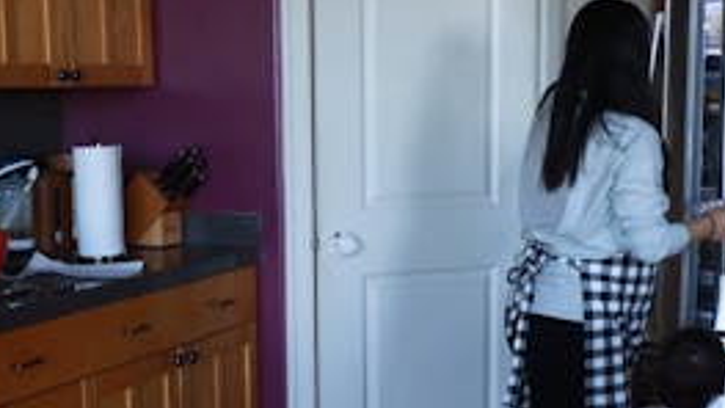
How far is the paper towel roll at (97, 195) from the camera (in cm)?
360.5
